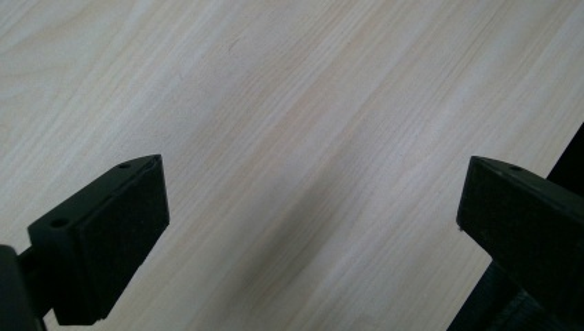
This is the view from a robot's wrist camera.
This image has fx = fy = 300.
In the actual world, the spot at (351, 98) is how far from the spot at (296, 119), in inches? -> 1.3
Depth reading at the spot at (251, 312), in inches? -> 5.6
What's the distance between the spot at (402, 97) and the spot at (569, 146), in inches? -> 4.0
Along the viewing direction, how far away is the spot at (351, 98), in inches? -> 6.3
